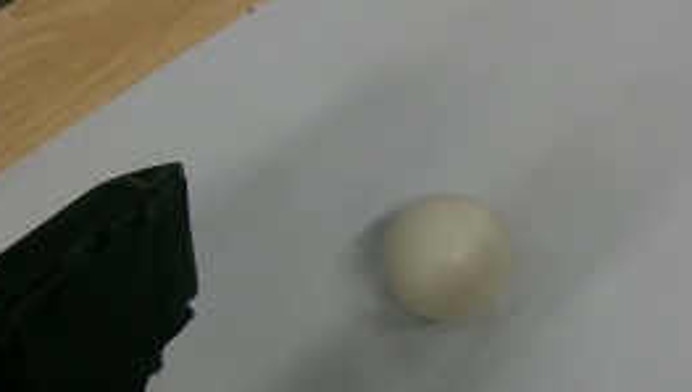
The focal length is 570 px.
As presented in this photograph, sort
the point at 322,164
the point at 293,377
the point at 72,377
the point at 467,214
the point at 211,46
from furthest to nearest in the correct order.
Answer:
the point at 211,46, the point at 322,164, the point at 293,377, the point at 467,214, the point at 72,377

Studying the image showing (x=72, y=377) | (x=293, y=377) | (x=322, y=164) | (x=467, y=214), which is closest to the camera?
(x=72, y=377)

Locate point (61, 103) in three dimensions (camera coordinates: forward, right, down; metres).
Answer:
(0.269, -0.125, -0.041)

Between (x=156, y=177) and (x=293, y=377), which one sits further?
(x=293, y=377)

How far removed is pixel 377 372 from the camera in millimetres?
191

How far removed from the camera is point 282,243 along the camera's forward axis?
0.210 metres

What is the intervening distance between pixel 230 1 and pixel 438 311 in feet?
0.619

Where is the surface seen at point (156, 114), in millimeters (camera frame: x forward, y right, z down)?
(235, -74, -33)

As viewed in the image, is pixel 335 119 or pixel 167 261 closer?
pixel 167 261

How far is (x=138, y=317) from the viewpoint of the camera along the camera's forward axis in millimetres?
77

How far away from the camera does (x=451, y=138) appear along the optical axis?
0.713ft

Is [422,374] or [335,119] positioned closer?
[422,374]

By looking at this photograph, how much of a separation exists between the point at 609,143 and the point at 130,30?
0.727 feet

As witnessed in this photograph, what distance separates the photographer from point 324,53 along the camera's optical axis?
237 mm

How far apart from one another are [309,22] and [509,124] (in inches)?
3.76

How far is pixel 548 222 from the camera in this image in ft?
0.661

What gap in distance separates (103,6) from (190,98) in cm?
8.9

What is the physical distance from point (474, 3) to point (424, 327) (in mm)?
138

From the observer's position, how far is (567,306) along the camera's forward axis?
19.1 centimetres

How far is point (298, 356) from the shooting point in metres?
0.196

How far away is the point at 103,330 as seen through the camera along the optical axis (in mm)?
72

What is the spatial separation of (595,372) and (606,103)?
0.103 m

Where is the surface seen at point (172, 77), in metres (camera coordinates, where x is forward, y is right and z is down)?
(0.241, -0.070, -0.049)
